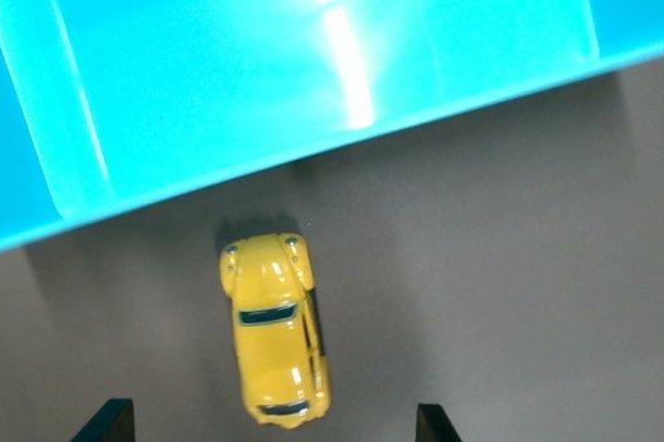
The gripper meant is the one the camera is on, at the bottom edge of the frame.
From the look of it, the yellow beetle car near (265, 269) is 9.7 inches from the camera.
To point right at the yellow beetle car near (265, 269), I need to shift 0.4 inches to the left and 1.8 inches up.
